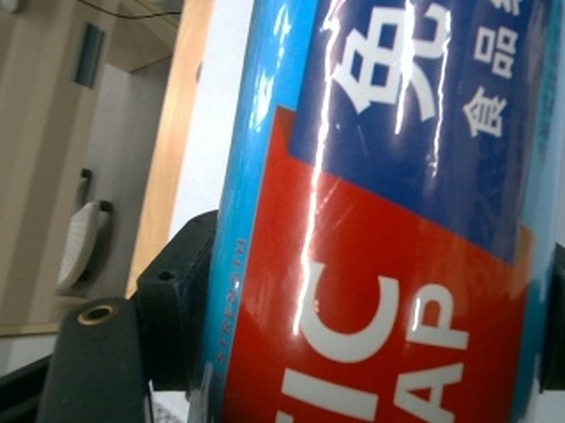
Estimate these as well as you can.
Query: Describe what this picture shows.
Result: A close-up of a shiny red and blue container with white lettering, held near black gripper parts, with a white surface with a wooden edge and a pale chair behind it.
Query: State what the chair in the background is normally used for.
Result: It is normally used for sitting on.
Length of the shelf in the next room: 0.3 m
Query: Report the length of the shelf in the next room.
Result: 0.3 m
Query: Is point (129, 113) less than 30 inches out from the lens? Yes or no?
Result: no
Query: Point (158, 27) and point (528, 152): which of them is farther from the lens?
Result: point (158, 27)
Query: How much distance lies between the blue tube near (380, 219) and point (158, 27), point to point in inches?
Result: 61.5
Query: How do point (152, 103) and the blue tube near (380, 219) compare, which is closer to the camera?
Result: blue tube near (380, 219)
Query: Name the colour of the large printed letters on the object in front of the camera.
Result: White
